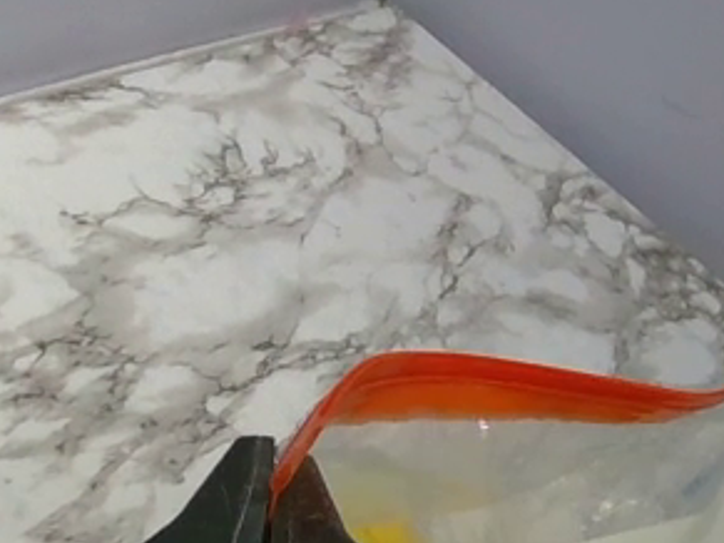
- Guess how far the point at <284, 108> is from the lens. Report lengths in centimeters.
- Roughly 67.3 cm from the viewpoint.
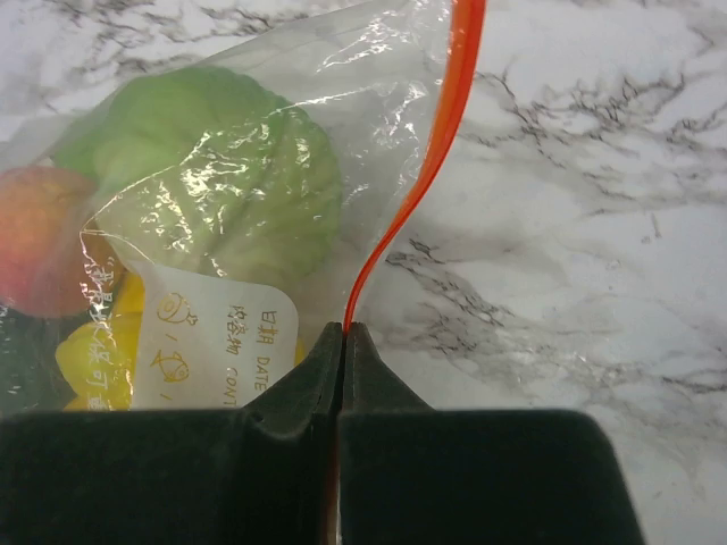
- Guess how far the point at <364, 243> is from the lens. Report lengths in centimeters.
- Roughly 26.5 cm from the viewpoint.
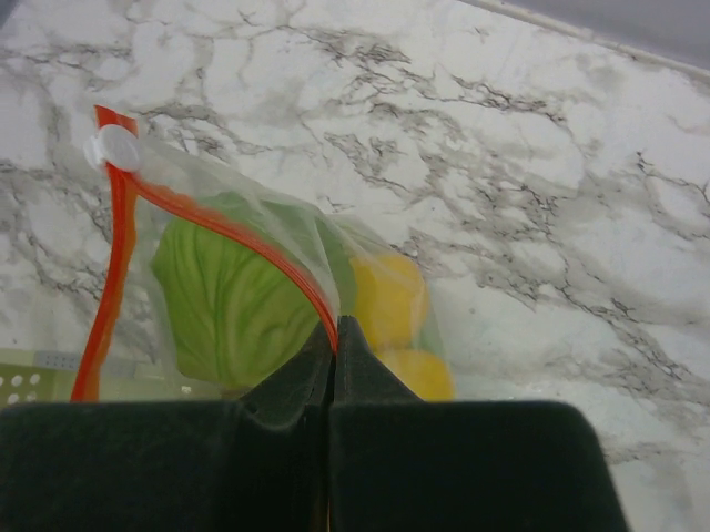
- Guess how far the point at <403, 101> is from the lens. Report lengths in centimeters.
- Roughly 38.3 cm from the viewpoint.
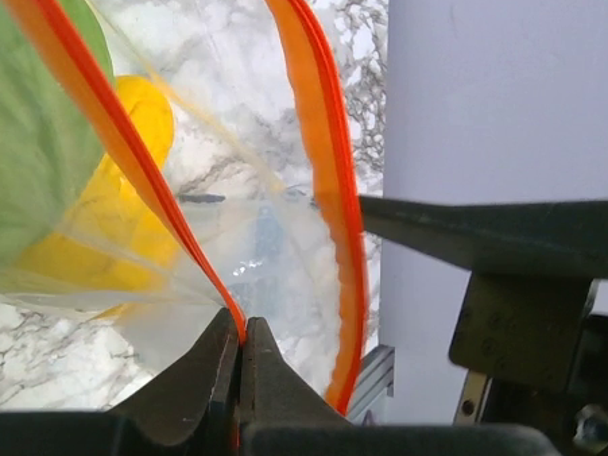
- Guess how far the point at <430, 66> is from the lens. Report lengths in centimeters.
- Roughly 72.1 cm from the viewpoint.
